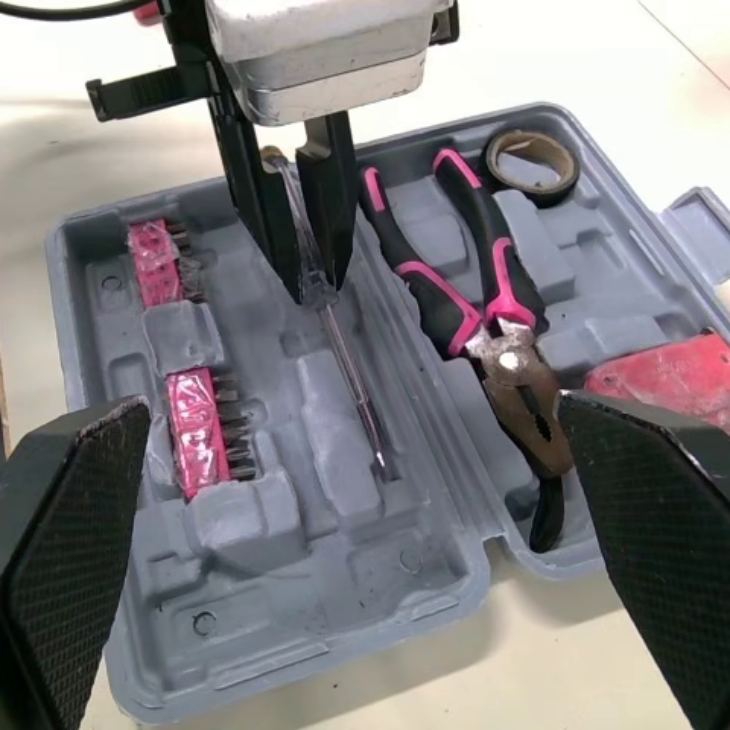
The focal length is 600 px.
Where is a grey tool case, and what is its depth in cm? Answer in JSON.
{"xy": [295, 571], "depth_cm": 19.4}
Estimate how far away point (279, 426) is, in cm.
21.6
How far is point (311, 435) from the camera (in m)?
0.203
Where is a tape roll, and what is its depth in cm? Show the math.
Position in the image: (536, 148)
Opposite edges: (488, 143), (573, 186)
Size in the image = sqrt((573 - 488)^2 + (186 - 143)^2) = 95 px
Physical size ≈ 4.3 cm
Distance from the camera = focal length * physical size / size in the image = 600 * 4.3 / 95 = 27.2 cm
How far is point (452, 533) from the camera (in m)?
0.182
